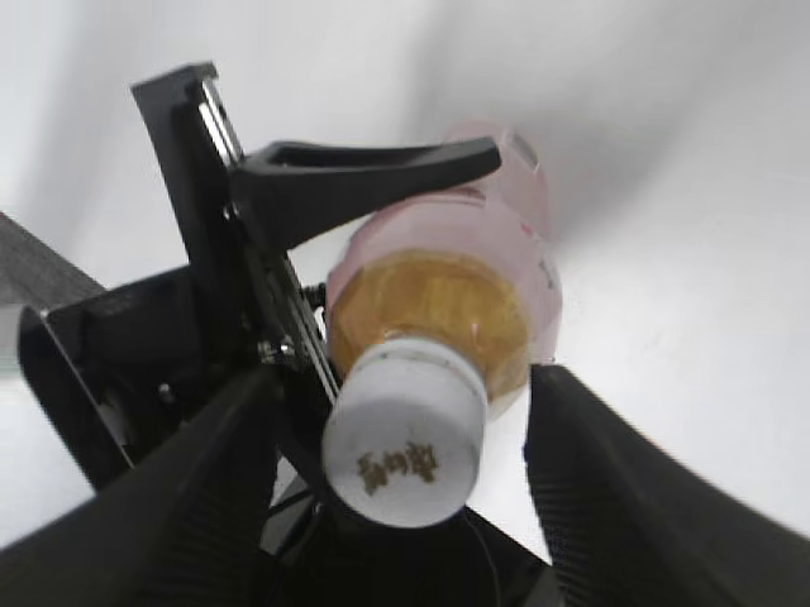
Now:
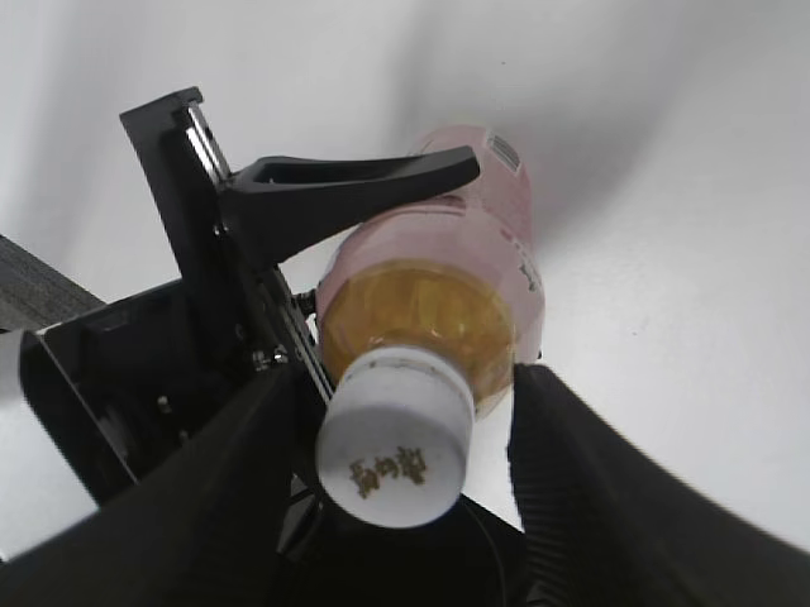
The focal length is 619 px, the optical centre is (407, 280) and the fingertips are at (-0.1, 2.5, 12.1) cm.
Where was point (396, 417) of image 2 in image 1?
[408, 411]
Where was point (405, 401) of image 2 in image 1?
[418, 395]
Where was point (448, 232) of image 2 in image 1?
[466, 223]
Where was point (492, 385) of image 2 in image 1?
[507, 385]
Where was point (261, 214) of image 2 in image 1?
[273, 197]
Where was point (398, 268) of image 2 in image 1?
[413, 258]
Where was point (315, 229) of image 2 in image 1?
[329, 214]
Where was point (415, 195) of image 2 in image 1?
[433, 184]
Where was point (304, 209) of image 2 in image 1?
[318, 194]
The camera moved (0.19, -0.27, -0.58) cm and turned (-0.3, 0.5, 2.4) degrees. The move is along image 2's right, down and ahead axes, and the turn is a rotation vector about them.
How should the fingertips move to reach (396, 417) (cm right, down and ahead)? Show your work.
Same point in image 1: (408, 411)
Lens distortion: small
Corrected for the turn = (408, 411) rotated by (0.3, -0.5, -2.4) degrees = (408, 408)
Shift in x = 408 − 396 = 12 px
Pixels from centre = 408 − 407 = 1 px
Depth = (focal length × move right − pixels from centre × move ahead) ÷ shift = (619 × 0.19 − 1 × (-0.58)) ÷ 12 = (117.61 − (-0.58)) ÷ 12 = 118.19 ÷ 12 = 9.8 cm
Right of the camera = (x − centre x) × depth ÷ focal length = (396 − 407) × 9.8 ÷ 619 = -0.2 cm
Down from the camera = (y − centre y) × depth ÷ focal length = (417 − 280) × 9.8 ÷ 619 = 2.2 cm
From the fingertips = (right, down, depth) − fingertips = (-0.2, 2.2, 9.8) − (-0.1, 2.5, 12.1) = (-0.1, -0.3, -2.3) cm
Between the fingers? maybe
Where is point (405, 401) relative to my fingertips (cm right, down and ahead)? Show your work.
Same point in image 1: (418, 395)
Lens distortion: small
Corrected for the turn = (418, 395) rotated by (0.3, -0.5, -2.4) degrees = (417, 391)
Shift in x = 417 − 405 = 12 px
Pixels from centre = 417 − 407 = 10 px
Depth = (focal length × move right − pixels from centre × move ahead) ÷ shift = (619 × 0.19 − 10 × (-0.58)) ÷ 12 = (117.61 − (-5.8)) ÷ 12 = 123.41 ÷ 12 = 10.3 cm
Right of the camera = (x − centre x) × depth ÷ focal length = (405 − 407) × 10.3 ÷ 619 = 0.0 cm
Down from the camera = (y − centre y) × depth ÷ focal length = (401 − 280) × 10.3 ÷ 619 = 2.0 cm
From the fingertips = (right, down, depth) − fingertips = (0.0, 2.0, 10.3) − (-0.1, 2.5, 12.1) = (0.1, -0.5, -1.8) cm
Between the fingers? maybe
